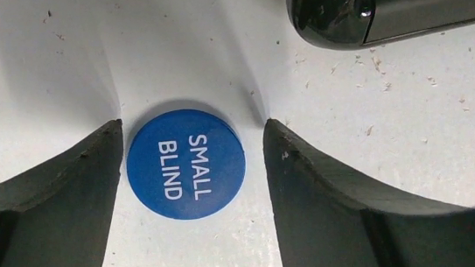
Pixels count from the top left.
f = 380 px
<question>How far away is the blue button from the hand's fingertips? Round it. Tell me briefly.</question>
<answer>Roughly 1 cm.</answer>
